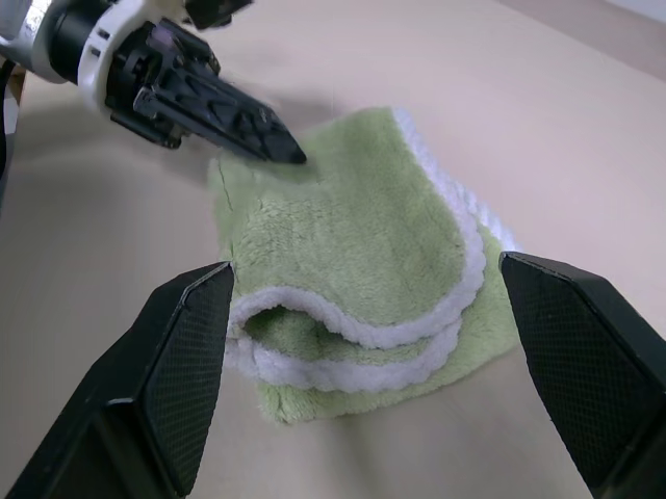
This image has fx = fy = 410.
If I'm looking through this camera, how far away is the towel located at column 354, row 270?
0.180 m
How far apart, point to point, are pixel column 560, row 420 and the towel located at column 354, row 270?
0.111 m
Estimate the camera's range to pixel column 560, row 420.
0.076 m
